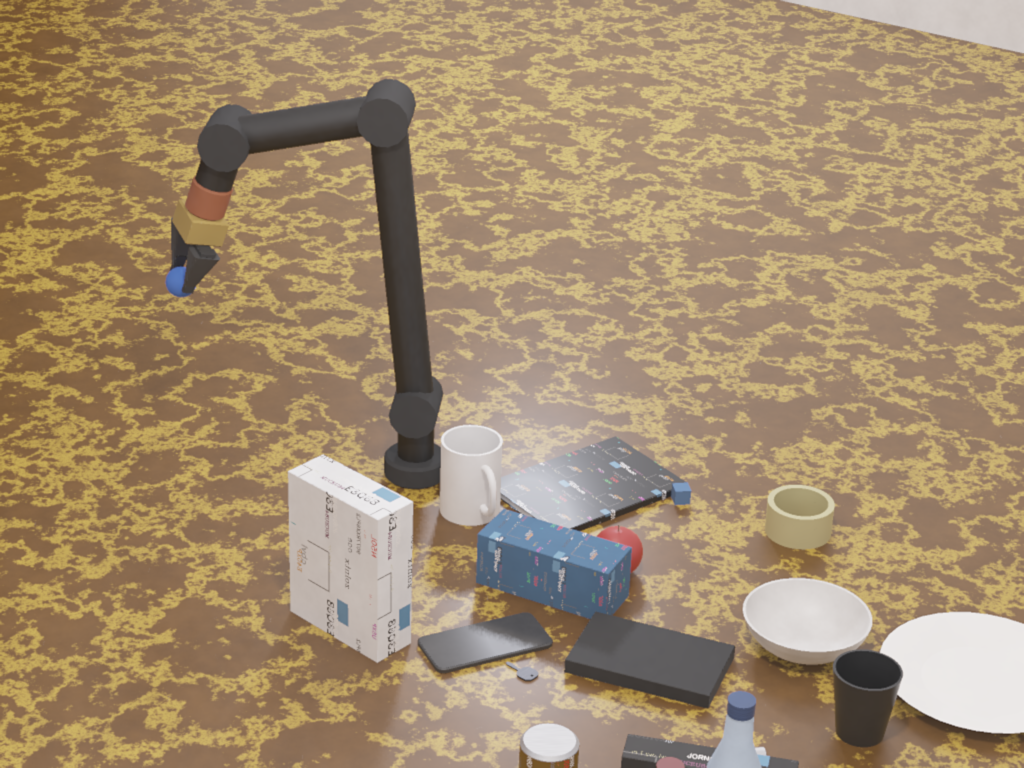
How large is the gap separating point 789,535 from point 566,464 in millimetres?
356

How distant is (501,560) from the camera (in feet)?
9.314

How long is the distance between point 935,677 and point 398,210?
928 millimetres

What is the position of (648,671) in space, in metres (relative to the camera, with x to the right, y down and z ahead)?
(0.169, 0.356, 2.679)

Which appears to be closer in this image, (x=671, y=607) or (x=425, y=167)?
(x=671, y=607)

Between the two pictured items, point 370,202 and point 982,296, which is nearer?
point 982,296

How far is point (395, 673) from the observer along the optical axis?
2692 mm

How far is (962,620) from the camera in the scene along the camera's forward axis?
9.209 ft

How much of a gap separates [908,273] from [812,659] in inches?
49.25

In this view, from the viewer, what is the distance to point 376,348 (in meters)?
3.460

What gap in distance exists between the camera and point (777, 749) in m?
2.584

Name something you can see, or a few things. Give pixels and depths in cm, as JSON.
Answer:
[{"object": "box", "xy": [350, 557], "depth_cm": 267.4}, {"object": "phone", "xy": [484, 642], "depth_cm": 274.3}]

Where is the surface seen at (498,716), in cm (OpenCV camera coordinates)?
(-1.6, 40.3, 262.2)

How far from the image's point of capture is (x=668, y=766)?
2.324m

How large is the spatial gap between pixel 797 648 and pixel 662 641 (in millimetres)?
172

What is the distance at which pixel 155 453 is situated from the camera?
314.6 centimetres

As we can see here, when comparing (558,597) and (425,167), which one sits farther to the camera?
(425,167)

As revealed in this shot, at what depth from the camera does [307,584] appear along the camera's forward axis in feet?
9.044
